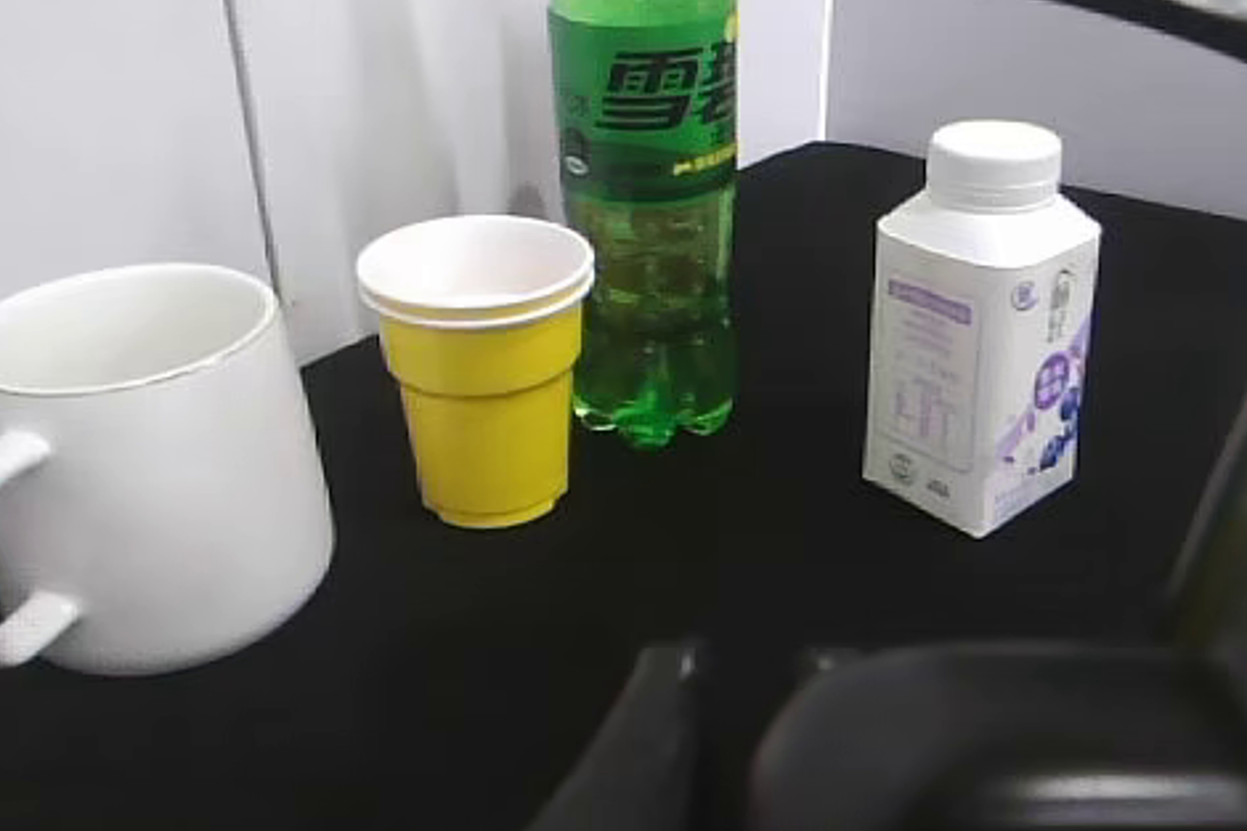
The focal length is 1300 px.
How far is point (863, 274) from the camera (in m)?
0.604
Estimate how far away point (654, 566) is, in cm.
40.0
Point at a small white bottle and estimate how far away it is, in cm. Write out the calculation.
Location: (988, 261)
Edges: (966, 529), (997, 124)
Apparent size = sqrt((997 - 966)**2 + (529 - 124)**2) = 406 px
Actual size ~ 12.6 cm
Distance = focal length * actual size / apparent size = 1300 * 12.6 / 406 = 40.3 cm
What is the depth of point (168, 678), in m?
0.356
